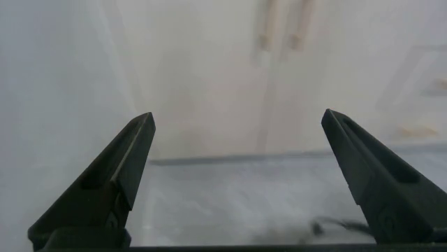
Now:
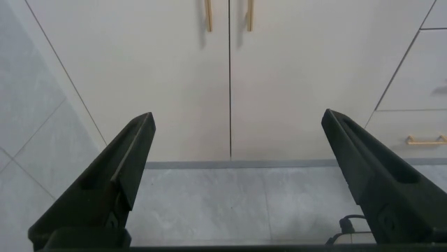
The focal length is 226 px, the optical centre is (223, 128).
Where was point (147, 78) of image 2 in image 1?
[204, 88]
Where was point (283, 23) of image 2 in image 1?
[319, 46]
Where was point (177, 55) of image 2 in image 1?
[233, 70]
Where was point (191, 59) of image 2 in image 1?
[244, 73]
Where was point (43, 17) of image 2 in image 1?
[130, 40]
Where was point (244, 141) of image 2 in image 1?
[271, 138]
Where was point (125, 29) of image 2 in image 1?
[197, 49]
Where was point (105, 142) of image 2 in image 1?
[153, 143]
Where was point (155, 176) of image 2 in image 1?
[188, 171]
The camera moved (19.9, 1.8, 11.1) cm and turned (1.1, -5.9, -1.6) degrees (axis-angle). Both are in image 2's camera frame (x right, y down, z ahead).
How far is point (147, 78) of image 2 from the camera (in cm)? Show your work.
Same point in image 1: (204, 88)
Lens distortion: small
With the camera's turn undone = (204, 88) rotated by (-1.1, 5.9, 1.6) degrees = (228, 92)
Shift in x = 228 − 147 = 81 px
Pixels from centre = 228 − 223 = 5 px
Depth = (focal length × move right − pixels from centre × move ahead) ÷ shift = (226 × 19.9 − 5 × 11.1) ÷ 81 = (4497.4 − 55.5) ÷ 81 = 4441.9 ÷ 81 = 54.8 cm
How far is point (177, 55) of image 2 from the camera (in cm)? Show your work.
Same point in image 1: (233, 70)
Lens distortion: small
With the camera's turn undone = (233, 70) rotated by (-1.1, 5.9, 1.6) degrees = (258, 75)
Shift in x = 258 − 177 = 81 px
Pixels from centre = 258 − 223 = 35 px
Depth = (focal length × move right − pixels from centre × move ahead) ÷ shift = (226 × 19.9 − 35 × 11.1) ÷ 81 = (4497.4 − 388.5) ÷ 81 = 4108.9 ÷ 81 = 50.7 cm
